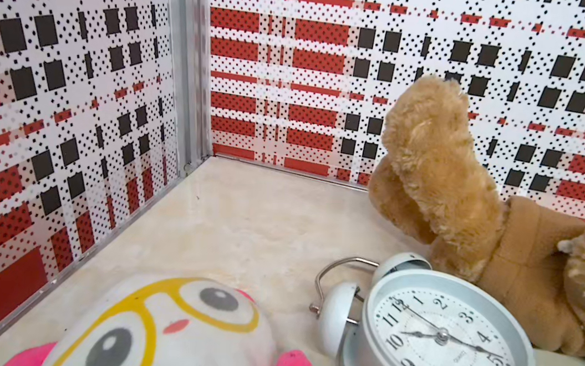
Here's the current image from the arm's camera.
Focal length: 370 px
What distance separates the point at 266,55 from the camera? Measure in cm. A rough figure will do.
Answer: 51 cm.
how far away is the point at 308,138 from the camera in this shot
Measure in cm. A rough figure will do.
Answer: 54 cm.
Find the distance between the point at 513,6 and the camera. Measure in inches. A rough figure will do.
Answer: 16 in.
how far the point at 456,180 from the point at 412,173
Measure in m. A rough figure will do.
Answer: 0.03 m.
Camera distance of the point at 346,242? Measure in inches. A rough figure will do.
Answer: 15 in.
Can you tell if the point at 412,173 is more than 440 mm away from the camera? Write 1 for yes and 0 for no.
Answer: 0
